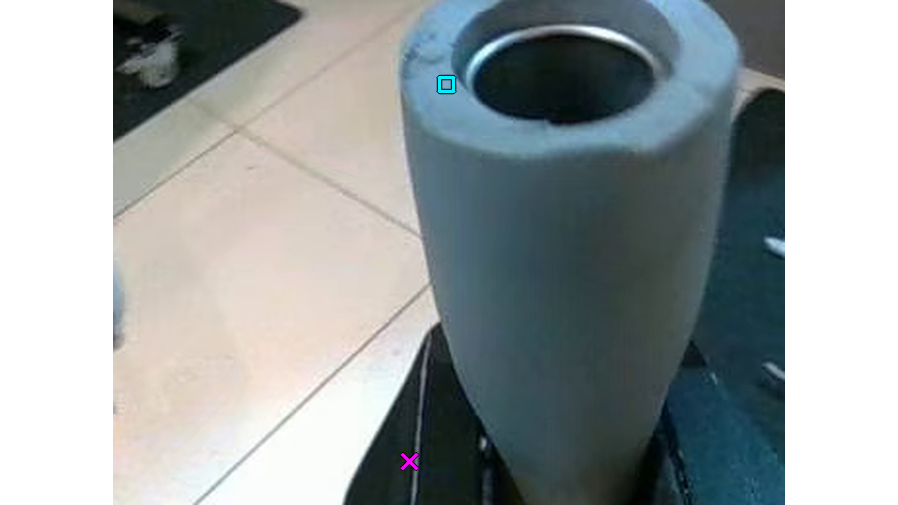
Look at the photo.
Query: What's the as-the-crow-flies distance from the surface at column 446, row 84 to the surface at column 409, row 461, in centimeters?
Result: around 3.5 centimetres
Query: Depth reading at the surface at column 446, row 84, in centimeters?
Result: around 6.1 centimetres
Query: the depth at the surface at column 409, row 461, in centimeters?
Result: around 7.4 centimetres
